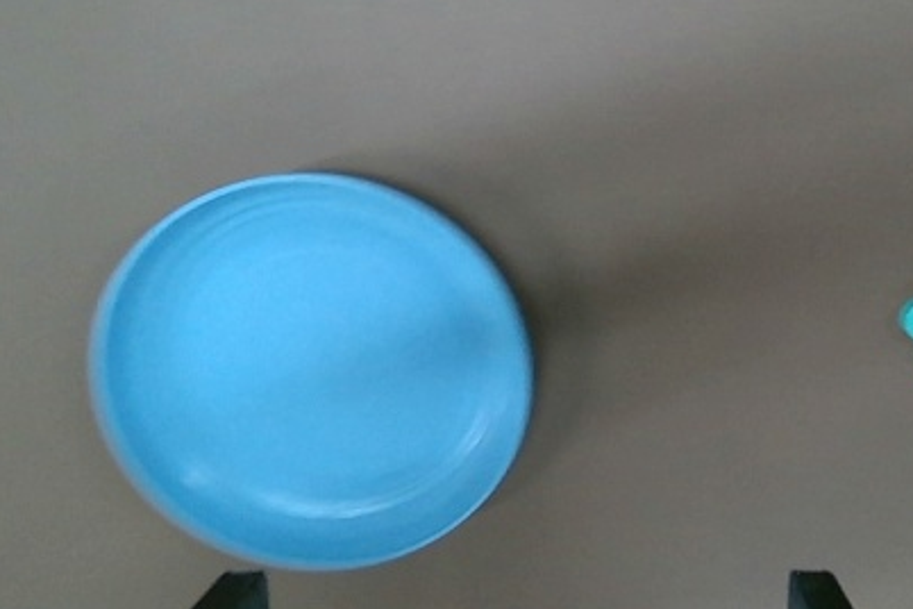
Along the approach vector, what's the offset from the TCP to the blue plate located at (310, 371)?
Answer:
257 mm
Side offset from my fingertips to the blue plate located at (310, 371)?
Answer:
left 123 mm
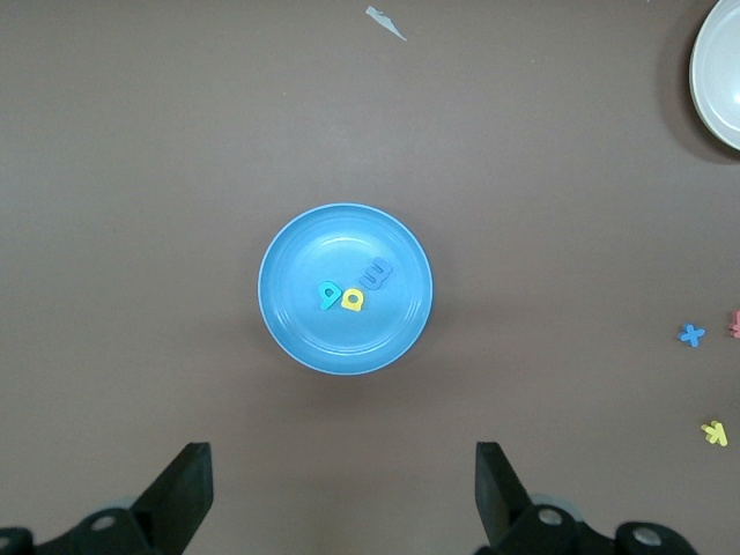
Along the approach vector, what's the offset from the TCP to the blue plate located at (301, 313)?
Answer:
362 mm
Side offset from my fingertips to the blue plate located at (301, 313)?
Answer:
left 75 mm
